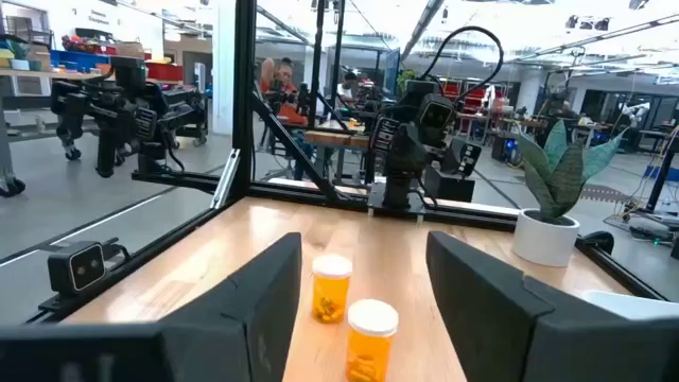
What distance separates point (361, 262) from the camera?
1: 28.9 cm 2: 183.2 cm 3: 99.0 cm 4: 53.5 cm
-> 4
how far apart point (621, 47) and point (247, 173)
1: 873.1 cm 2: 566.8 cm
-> 2
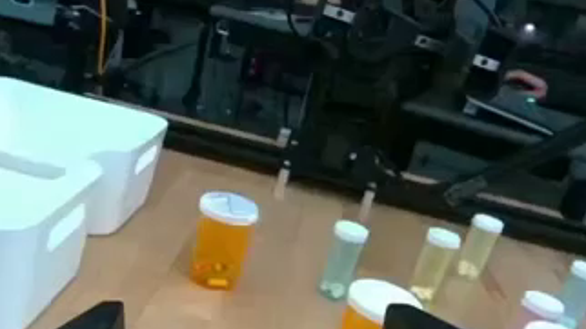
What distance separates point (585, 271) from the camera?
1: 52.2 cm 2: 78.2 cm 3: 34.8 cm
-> 1
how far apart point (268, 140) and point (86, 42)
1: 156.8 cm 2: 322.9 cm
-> 1
